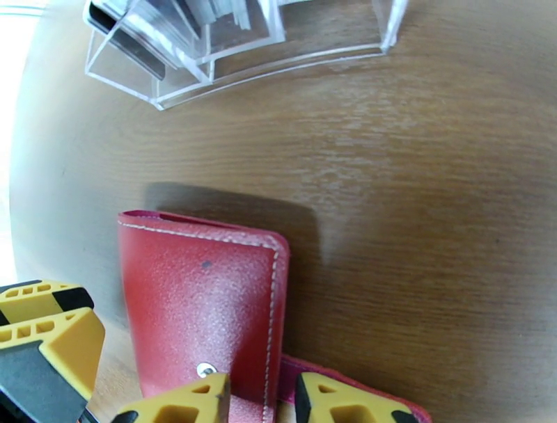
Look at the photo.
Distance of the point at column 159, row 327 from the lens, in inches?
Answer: The camera is 4.0in from the point at column 159, row 327.
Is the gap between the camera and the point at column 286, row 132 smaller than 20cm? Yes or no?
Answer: Yes.
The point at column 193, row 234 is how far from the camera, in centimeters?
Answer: 8.7cm.
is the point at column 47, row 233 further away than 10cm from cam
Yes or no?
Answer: Yes.
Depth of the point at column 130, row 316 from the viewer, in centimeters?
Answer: Roughly 11.0cm from the viewpoint.
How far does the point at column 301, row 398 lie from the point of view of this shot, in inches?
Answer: I'd say 3.1in.
